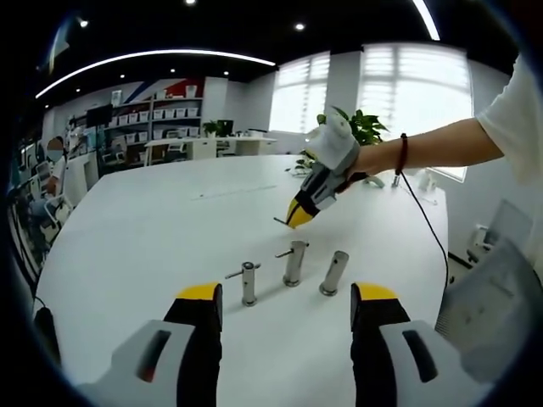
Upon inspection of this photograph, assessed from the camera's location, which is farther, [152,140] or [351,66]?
[152,140]

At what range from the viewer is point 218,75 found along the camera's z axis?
4.205 metres

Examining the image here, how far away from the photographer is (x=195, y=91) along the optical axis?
157.35 inches

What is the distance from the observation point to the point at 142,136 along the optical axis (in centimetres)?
347.9

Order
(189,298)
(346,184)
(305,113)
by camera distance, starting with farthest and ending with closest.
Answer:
(305,113), (346,184), (189,298)

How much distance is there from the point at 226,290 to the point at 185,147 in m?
4.706

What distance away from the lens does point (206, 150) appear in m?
2.727

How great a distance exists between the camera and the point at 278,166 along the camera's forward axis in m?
0.951

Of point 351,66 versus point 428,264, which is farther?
point 351,66

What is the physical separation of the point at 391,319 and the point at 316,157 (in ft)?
0.758

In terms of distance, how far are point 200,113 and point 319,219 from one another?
5.431m

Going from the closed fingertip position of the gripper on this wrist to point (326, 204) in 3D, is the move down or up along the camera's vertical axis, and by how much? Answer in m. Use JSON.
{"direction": "up", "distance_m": 0.061}

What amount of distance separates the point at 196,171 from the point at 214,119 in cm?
496.2

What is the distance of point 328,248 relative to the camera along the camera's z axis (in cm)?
32.2

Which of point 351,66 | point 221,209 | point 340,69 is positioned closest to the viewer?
point 221,209

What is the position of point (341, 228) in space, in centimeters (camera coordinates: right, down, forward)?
(13.4, 5.1, 39.7)

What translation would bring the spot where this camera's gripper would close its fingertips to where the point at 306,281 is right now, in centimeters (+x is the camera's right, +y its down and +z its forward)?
(3.0, 4.9, 12.6)

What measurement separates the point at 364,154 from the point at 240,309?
0.277m

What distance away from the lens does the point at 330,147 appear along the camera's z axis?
23.5cm

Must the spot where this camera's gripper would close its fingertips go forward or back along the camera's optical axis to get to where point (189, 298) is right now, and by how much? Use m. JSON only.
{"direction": "back", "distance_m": 0.034}

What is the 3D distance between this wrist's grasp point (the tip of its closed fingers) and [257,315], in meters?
0.101

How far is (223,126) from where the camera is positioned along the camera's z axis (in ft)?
10.936

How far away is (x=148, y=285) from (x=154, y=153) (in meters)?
5.001

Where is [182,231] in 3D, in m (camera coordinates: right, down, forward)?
(-0.198, 0.048, 0.312)

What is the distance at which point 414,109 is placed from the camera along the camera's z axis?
1635 mm

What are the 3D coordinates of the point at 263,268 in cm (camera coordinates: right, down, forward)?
(-3.0, 9.3, 25.8)

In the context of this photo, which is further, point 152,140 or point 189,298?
point 152,140
